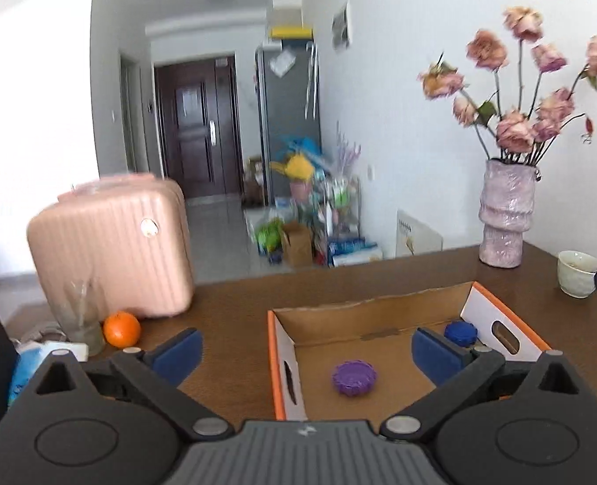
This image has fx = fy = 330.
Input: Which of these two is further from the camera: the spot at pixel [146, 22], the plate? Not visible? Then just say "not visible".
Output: not visible
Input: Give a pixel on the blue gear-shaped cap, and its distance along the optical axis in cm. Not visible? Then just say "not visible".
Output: [460, 333], 43.7 centimetres
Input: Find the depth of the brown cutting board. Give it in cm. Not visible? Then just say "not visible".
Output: not visible
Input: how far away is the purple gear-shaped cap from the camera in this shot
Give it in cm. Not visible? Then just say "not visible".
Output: about 38.0 centimetres
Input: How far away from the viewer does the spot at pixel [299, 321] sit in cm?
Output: about 45.8 centimetres
